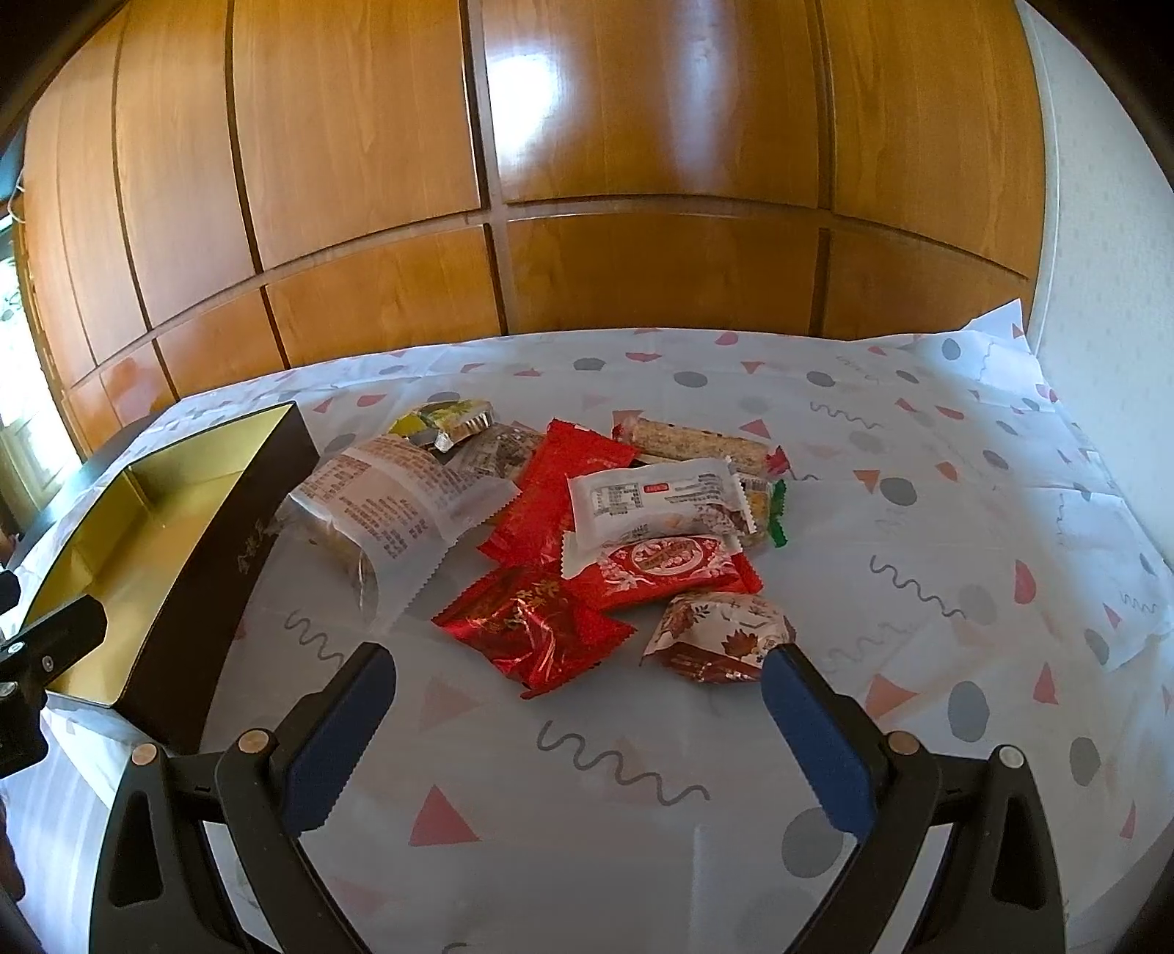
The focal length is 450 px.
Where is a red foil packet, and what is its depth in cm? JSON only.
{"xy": [519, 617], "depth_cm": 17.6}
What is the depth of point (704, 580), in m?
0.20
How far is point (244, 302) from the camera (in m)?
0.51
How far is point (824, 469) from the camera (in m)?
0.28
